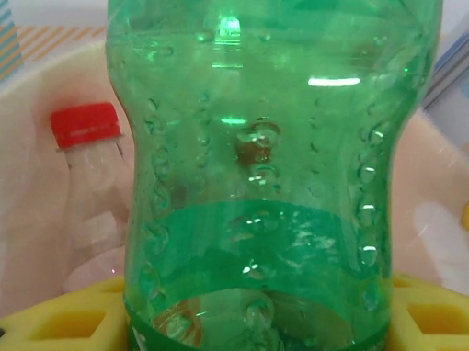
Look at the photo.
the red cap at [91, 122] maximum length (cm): 3
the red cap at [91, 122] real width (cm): 2
